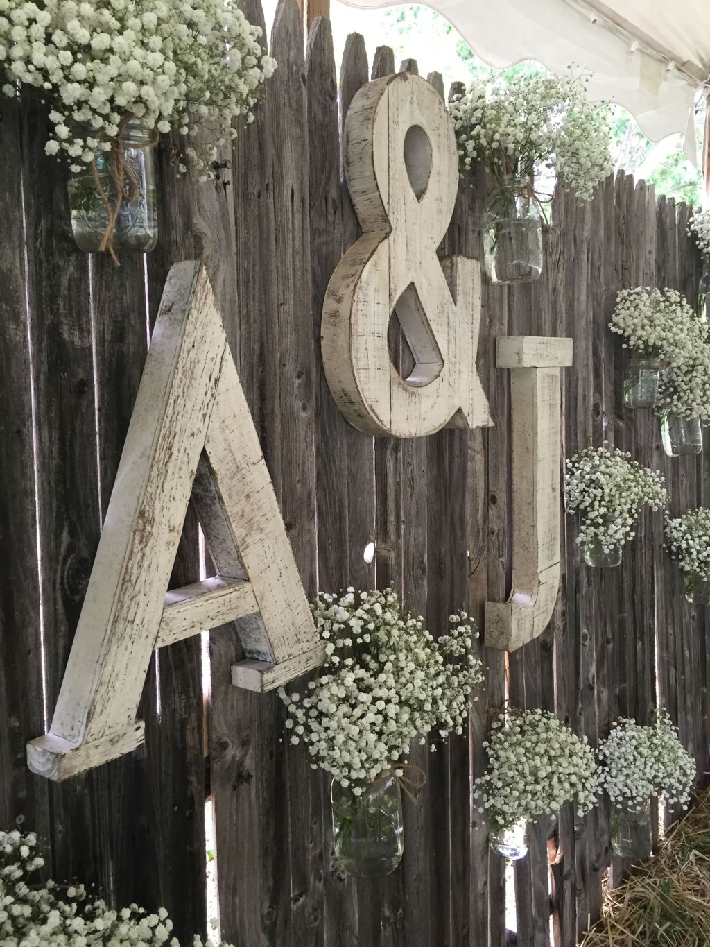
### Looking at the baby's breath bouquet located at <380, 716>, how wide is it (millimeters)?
The true width of the baby's breath bouquet located at <380, 716> is 229 mm.

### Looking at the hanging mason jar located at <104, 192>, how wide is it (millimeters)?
The true width of the hanging mason jar located at <104, 192> is 89 mm.

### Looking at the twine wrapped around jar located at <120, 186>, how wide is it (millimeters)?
The true width of the twine wrapped around jar located at <120, 186> is 44 mm.

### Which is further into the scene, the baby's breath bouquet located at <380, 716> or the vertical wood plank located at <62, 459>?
Of the pair the baby's breath bouquet located at <380, 716> and the vertical wood plank located at <62, 459>, the one farther out is the baby's breath bouquet.

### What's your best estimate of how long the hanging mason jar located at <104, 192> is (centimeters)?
The overall length of the hanging mason jar located at <104, 192> works out to 13.7 cm.

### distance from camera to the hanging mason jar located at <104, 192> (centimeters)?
The hanging mason jar located at <104, 192> sits 99.0 cm from the camera.

